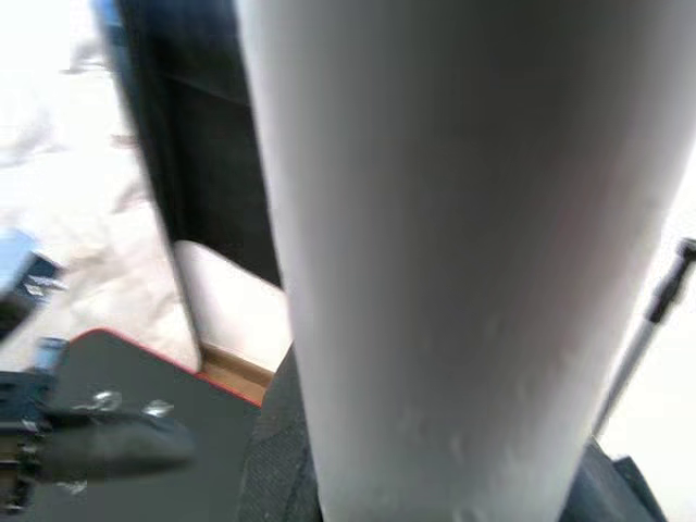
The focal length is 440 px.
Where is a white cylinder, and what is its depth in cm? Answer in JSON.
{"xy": [436, 250], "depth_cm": 6.6}
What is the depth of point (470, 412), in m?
0.07
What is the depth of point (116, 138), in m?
0.82
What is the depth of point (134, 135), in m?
0.85
